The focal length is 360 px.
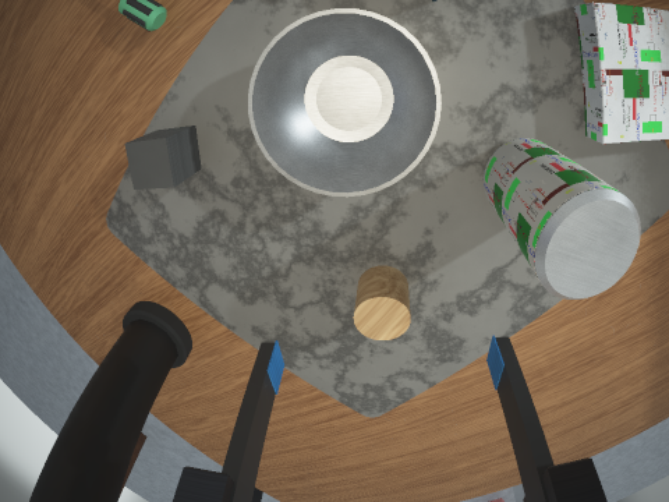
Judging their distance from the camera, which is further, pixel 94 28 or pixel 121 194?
pixel 121 194

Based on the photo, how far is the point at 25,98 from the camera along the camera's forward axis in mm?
270

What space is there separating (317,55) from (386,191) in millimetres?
116

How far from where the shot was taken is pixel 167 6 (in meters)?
0.221

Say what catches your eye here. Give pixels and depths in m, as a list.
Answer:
- box (634,73): 0.168 m
- can (562,218): 0.142 m
- bowl (344,102): 0.242 m
- block (163,158): 0.237 m
- cylinder (382,303): 0.271 m

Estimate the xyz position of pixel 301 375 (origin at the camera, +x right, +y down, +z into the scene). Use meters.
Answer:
(-0.039, 0.142, 0.394)

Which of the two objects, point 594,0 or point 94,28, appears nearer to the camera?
point 594,0

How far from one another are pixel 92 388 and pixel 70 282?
0.190m

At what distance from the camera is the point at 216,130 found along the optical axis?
0.880ft

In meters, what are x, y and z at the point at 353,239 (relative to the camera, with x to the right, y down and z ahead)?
(0.016, -0.010, 0.299)

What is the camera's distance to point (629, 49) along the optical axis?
16.1 centimetres

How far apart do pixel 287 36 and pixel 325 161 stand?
0.092 meters

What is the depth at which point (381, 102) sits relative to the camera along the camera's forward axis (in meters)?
0.238

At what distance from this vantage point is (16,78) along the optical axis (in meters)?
0.259

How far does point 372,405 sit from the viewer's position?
1.332ft

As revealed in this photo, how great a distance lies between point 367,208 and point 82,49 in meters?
0.308

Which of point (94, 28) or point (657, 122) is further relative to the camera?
point (94, 28)

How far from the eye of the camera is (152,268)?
34.7 cm
